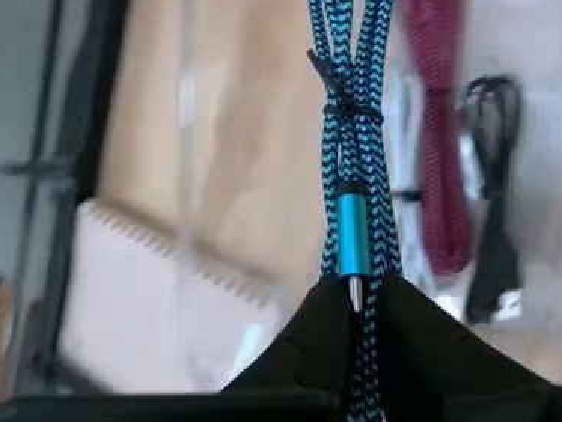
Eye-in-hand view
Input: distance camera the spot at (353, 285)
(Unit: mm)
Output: 94 mm.
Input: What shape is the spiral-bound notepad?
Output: Rectangular
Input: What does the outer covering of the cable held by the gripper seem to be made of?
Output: Braided fabric
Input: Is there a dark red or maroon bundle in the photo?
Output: Yes, there is
